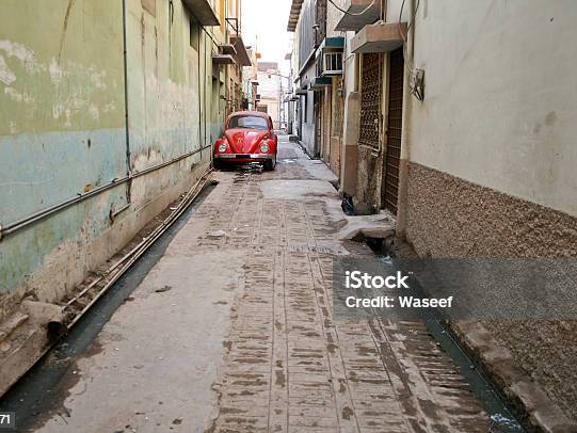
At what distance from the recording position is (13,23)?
3.88 meters

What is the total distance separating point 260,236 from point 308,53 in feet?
60.8

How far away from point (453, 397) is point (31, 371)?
2.64m

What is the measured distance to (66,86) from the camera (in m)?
4.93

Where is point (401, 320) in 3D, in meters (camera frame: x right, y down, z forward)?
(0.94, 0.87, 4.87)

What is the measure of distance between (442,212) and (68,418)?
371 cm

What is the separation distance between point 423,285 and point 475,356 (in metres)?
1.79

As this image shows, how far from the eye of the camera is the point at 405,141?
23.4ft

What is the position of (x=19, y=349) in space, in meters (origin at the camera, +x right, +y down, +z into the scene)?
(-1.67, 0.82, 3.57)

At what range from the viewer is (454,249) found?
5053 millimetres

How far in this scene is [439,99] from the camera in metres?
5.72

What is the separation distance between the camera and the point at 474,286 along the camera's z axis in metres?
4.47

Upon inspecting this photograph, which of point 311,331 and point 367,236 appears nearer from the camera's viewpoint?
point 311,331

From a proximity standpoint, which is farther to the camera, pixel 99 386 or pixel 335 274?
pixel 335 274

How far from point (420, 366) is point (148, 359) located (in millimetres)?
1842

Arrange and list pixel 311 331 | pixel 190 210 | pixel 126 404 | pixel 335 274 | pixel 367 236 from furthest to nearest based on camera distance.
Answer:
pixel 190 210 → pixel 367 236 → pixel 335 274 → pixel 311 331 → pixel 126 404

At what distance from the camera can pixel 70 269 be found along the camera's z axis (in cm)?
506

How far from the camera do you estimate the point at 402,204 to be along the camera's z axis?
7.13m

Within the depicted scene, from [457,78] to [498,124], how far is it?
4.03 ft

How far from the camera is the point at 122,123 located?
6.87 m

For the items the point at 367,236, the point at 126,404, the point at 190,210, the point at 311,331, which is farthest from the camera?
the point at 190,210

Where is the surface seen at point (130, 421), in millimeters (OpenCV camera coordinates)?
(-857, 1114, 3132)

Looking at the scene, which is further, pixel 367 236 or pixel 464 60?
pixel 367 236
